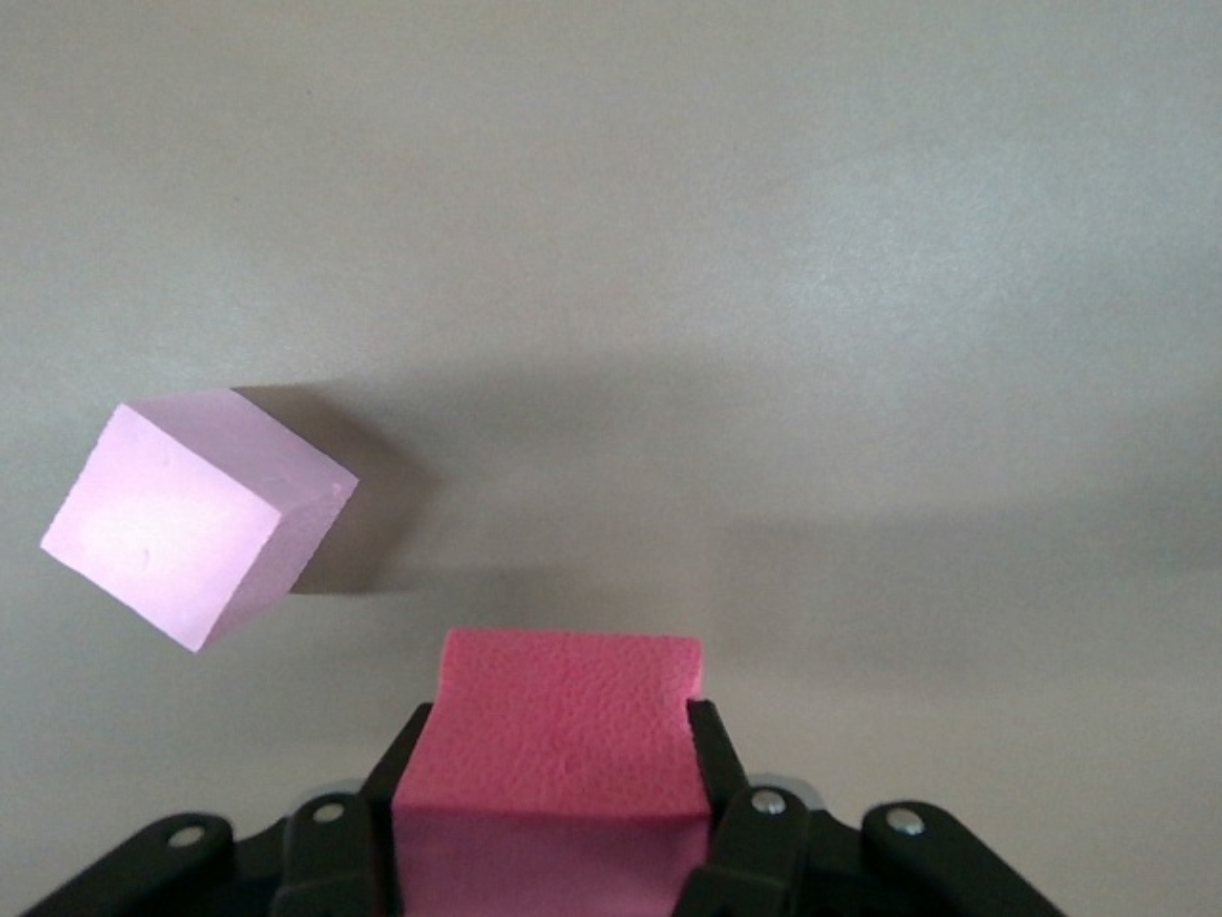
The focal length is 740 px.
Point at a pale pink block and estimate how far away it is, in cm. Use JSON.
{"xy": [193, 516], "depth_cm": 23.3}
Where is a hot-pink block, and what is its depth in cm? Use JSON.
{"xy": [560, 738], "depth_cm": 13.4}
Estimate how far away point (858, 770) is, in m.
0.29
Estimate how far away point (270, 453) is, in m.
0.26
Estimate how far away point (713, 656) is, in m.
0.29
